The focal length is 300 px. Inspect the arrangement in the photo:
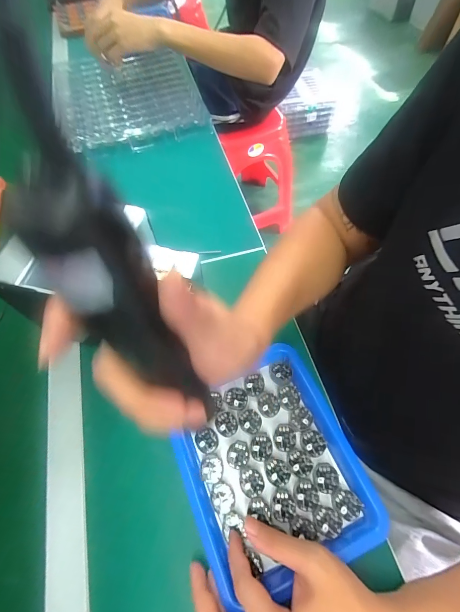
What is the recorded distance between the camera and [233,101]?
3.143ft

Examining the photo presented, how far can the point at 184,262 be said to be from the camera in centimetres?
37.5

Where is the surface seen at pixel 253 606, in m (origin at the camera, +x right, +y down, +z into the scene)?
(0.018, 0.232, 0.234)

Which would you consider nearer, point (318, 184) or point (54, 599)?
point (54, 599)

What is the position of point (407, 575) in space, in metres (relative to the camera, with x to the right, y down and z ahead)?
(0.215, 0.327, 0.369)

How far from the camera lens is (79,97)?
2.349ft

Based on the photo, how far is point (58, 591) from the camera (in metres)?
0.306

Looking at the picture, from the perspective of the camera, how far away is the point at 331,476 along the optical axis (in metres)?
0.323

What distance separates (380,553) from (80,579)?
0.304 m

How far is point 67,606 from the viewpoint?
0.302 meters

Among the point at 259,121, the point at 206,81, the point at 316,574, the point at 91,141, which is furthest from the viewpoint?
the point at 259,121

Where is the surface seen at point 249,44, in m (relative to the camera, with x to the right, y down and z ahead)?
(0.042, -0.565, 0.656)

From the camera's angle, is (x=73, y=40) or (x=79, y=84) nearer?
(x=79, y=84)

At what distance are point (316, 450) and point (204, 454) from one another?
0.405 feet

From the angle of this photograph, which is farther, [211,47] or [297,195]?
[297,195]

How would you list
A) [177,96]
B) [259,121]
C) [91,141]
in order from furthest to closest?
1. [259,121]
2. [177,96]
3. [91,141]

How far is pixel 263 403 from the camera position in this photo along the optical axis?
14.25 inches

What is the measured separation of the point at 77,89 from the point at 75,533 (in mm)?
897

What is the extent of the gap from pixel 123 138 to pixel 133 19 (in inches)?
9.74

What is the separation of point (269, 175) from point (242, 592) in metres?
1.697

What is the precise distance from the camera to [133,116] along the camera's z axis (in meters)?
0.668

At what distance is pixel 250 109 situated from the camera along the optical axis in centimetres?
98.6

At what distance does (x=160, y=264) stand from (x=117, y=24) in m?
0.614
